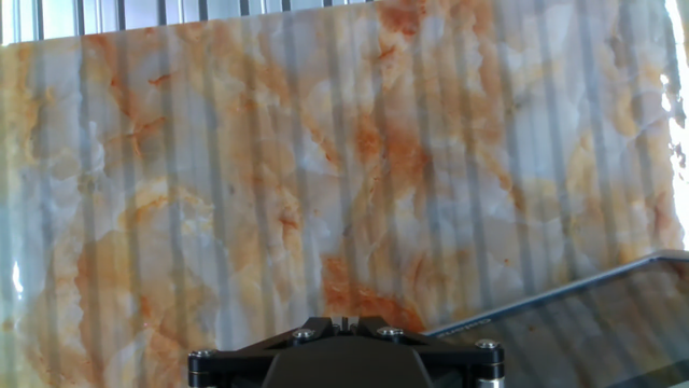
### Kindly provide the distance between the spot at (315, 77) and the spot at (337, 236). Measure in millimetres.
Best guess: 151 millimetres.

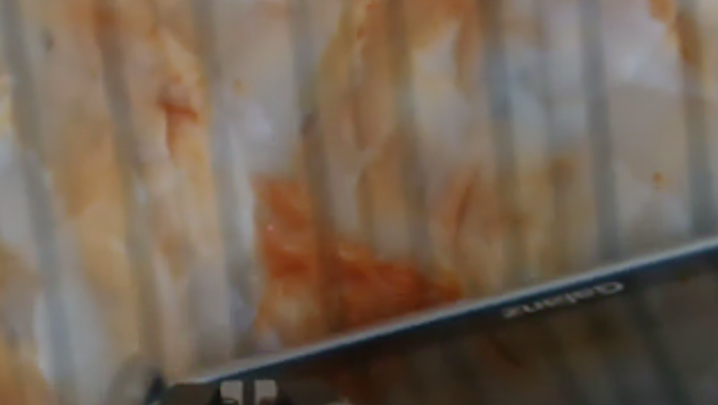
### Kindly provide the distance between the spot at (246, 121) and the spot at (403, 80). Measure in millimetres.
Best guess: 68 millimetres.

